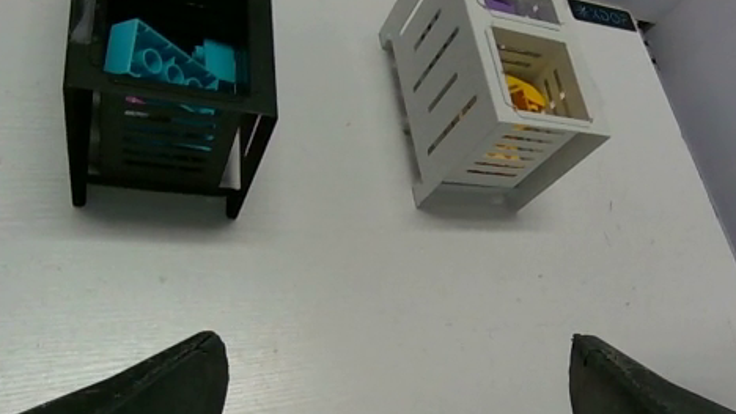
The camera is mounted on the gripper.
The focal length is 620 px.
Q1. The white container at pixel (x=480, y=13) left of the gripper?
A1. No.

Q2. The black container at pixel (x=206, y=145) left of the gripper?
A2. Yes.

Q3. Would the white container at pixel (x=480, y=13) remain out ahead of the end effector after it moves 70 centimeters forward?
A3. No.

